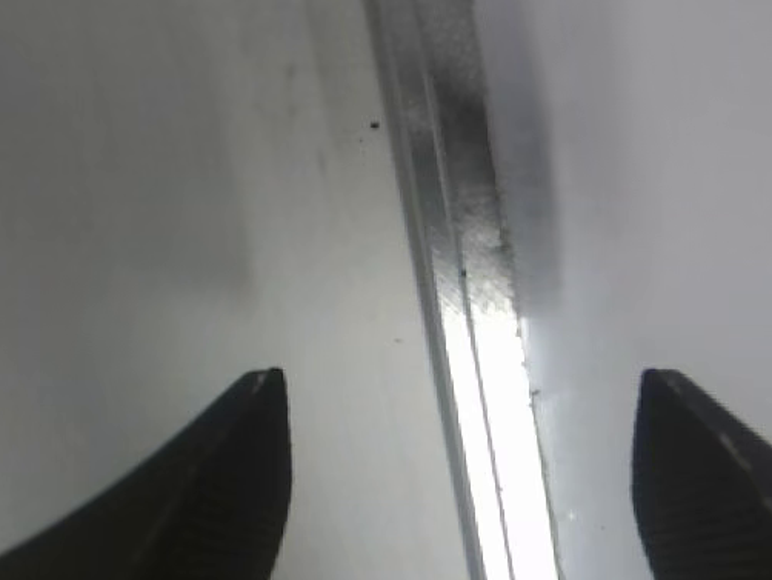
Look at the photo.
Centering the claw on the grey metal frame rail at pixel <442, 236> means moving it 0 centimeters to the left and 1 centimeter up.
The forward distance from the fingertips along the gripper's axis to the grey metal frame rail at pixel <442, 236> is 5 centimeters.
